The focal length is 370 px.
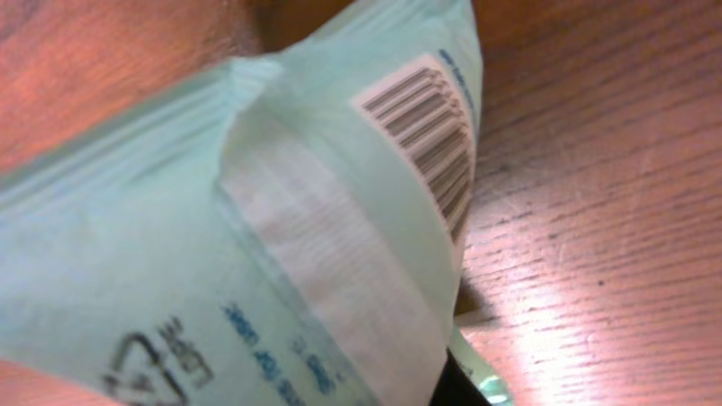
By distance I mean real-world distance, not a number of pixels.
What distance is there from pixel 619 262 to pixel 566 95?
5.1cm

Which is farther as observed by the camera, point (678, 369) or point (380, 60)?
point (678, 369)

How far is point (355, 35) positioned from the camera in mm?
72

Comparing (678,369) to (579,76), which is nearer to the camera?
(579,76)

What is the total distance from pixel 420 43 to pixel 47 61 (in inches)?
3.50

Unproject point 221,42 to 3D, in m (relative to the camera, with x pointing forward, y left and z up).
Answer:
(0.079, 0.030, 0.035)

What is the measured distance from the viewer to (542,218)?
3.64 inches

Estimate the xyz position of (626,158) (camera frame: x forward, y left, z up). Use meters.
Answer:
(0.081, -0.060, 0.010)

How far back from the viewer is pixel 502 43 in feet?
0.23

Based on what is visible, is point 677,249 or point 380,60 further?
point 677,249

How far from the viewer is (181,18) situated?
7.8 cm

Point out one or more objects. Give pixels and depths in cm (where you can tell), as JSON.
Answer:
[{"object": "pale green packet", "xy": [282, 226], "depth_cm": 6.0}, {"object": "recycling triangle", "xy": [147, 367]}, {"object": "barcode", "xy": [434, 129], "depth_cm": 6.9}]

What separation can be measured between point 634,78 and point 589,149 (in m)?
0.02

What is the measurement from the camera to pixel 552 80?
0.07 metres

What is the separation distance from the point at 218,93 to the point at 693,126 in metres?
0.10

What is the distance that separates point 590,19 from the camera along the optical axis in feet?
0.22

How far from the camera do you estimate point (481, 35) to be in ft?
0.23

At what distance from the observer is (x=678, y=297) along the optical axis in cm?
10.0
